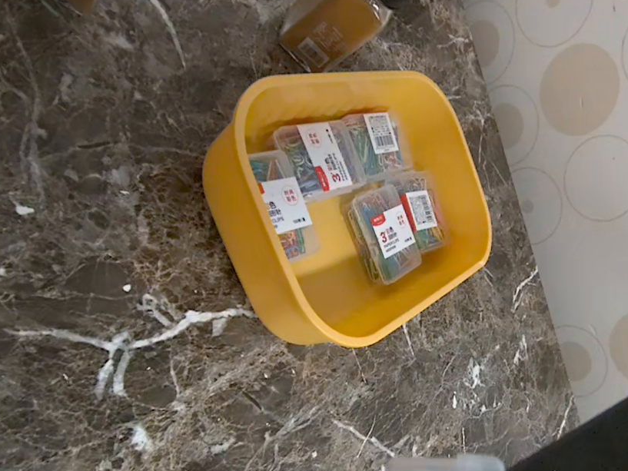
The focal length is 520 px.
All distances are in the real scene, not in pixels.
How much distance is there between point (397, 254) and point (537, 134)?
0.39 m

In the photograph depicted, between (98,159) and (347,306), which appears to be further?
(347,306)

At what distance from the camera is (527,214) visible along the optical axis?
28.06 inches

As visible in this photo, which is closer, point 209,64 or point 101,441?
point 101,441

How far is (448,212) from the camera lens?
18.88 inches

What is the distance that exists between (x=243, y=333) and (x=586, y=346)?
21.43 inches

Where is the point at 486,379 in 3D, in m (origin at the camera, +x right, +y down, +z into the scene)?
(0.179, 0.141, 0.503)

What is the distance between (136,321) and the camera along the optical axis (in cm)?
31.2

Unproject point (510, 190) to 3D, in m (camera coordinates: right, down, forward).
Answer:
(0.256, -0.056, 0.642)

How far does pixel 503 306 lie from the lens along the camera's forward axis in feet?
1.84

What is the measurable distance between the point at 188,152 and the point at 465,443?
13.05 inches

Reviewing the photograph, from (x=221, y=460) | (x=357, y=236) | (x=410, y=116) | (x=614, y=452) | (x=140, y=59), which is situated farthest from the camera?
(x=410, y=116)

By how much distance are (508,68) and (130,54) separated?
20.92 inches

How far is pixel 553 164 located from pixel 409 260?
368mm

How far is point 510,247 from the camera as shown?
607mm

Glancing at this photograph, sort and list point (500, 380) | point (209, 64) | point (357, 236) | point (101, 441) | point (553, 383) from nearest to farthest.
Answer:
point (101, 441) < point (209, 64) < point (357, 236) < point (500, 380) < point (553, 383)

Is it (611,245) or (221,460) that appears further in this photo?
(611,245)

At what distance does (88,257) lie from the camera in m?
0.31

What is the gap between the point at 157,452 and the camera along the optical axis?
0.30m

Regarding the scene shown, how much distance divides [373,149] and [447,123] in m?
0.08

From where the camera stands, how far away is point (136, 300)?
315 mm

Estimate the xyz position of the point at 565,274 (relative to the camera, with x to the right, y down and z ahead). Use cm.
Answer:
(35.9, 5.0, 68.1)

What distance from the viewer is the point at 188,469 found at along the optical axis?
303 millimetres
